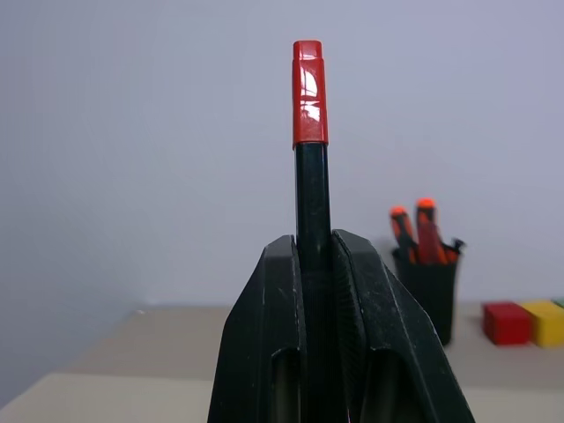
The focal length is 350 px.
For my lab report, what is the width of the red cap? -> roughly 1.0 centimetres
